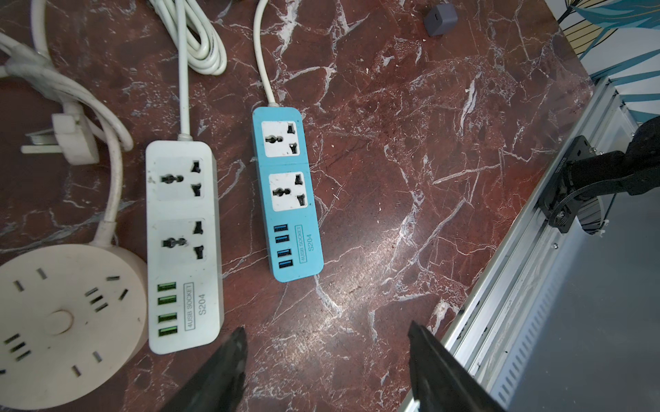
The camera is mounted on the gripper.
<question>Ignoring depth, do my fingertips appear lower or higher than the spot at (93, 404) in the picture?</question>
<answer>higher</answer>
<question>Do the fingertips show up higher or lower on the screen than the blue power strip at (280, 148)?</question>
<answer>lower</answer>
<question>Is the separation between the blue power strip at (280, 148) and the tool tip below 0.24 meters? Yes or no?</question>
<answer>yes</answer>
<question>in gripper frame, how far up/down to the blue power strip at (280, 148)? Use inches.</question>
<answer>up: 1.3 inches</answer>
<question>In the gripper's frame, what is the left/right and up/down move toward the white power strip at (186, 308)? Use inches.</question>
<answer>left: 4.5 inches, then down: 2.5 inches</answer>
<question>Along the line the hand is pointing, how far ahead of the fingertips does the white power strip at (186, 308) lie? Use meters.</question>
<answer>about 0.067 meters</answer>
